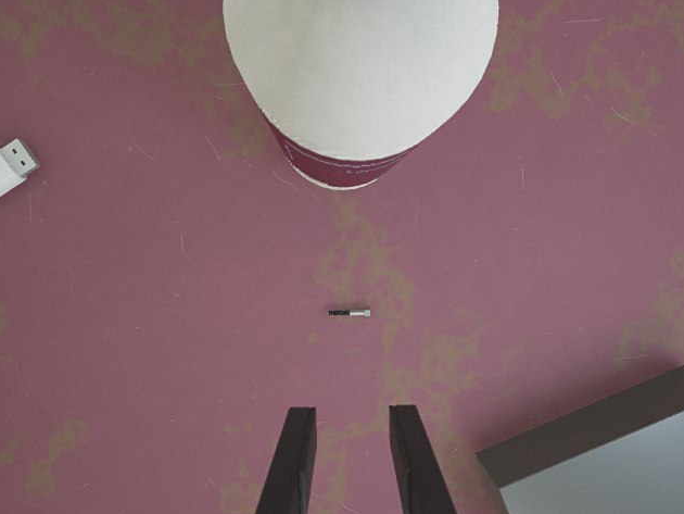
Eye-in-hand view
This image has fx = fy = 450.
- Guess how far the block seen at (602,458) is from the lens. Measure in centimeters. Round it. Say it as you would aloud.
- twenty centimetres
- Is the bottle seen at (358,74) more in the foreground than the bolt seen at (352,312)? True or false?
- true
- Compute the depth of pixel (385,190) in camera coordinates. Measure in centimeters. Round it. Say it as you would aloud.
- twenty-one centimetres
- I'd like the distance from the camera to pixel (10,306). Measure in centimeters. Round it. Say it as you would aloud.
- twenty-one centimetres
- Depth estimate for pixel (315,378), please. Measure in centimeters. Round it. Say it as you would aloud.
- twenty-two centimetres
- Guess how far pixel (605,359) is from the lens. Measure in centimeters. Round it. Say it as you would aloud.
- twenty-two centimetres
